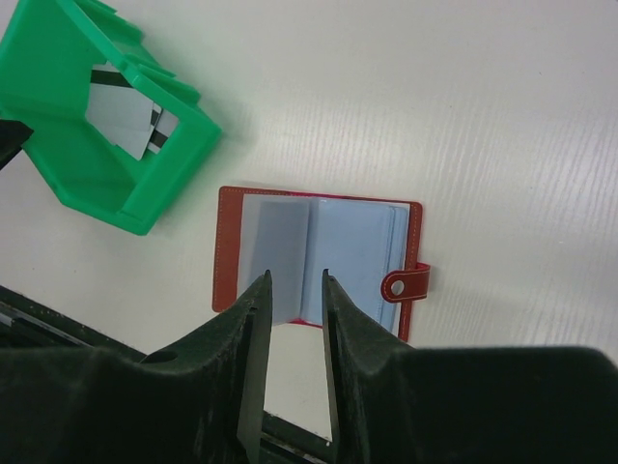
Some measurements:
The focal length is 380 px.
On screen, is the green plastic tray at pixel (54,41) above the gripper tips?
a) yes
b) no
a) yes

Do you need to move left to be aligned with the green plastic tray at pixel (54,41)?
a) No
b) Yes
b) Yes

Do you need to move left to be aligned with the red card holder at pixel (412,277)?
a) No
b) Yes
a) No

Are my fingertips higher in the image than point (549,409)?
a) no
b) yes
b) yes

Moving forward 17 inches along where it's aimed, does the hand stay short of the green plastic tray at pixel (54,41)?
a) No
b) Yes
a) No

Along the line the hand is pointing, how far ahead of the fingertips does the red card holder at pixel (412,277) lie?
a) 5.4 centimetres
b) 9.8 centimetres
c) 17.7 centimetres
a) 5.4 centimetres

